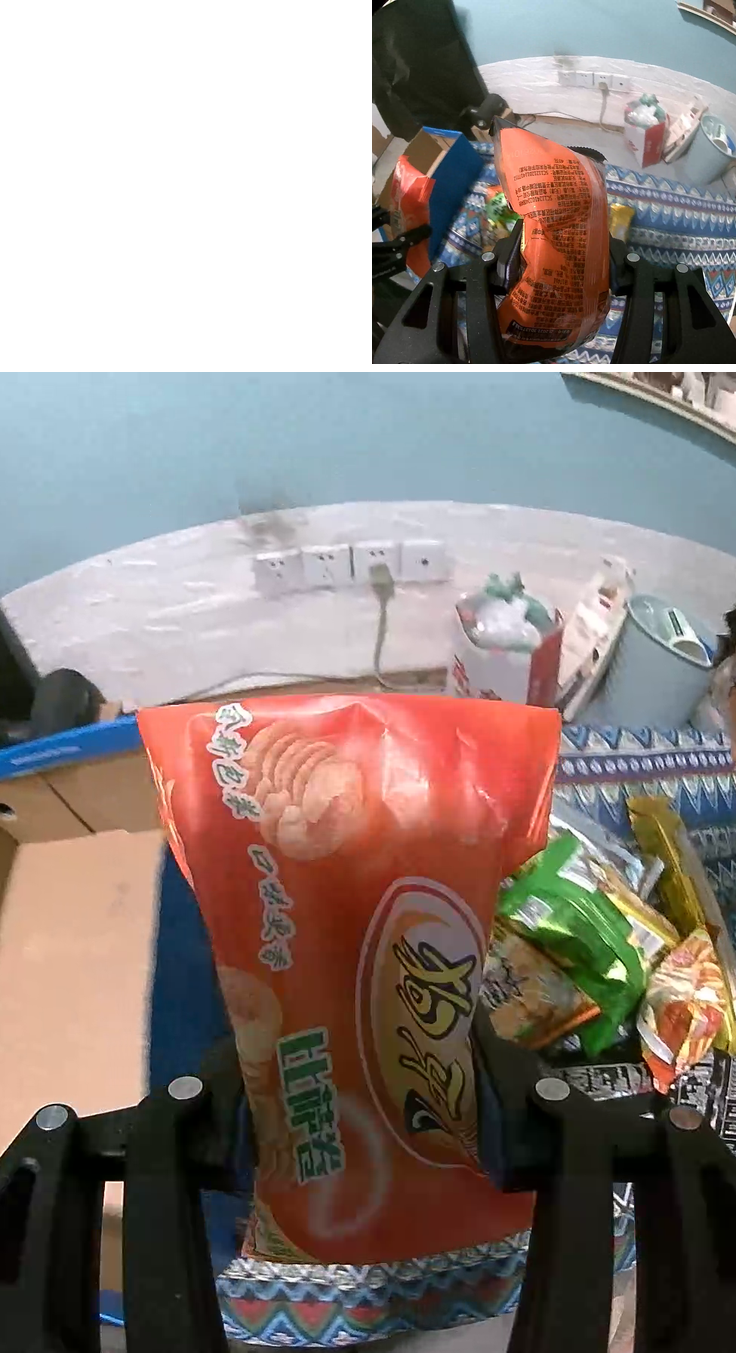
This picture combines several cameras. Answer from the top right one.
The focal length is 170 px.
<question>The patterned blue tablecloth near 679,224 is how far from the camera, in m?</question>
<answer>0.254 metres</answer>
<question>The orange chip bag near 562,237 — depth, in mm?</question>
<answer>74 millimetres</answer>
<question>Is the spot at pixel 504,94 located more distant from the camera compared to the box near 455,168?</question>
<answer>yes</answer>
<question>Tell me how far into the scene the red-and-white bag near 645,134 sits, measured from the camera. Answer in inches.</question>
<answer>21.7 inches</answer>
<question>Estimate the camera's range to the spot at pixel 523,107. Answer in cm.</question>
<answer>99.0 centimetres</answer>
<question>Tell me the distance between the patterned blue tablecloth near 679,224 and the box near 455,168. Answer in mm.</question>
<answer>458 millimetres</answer>
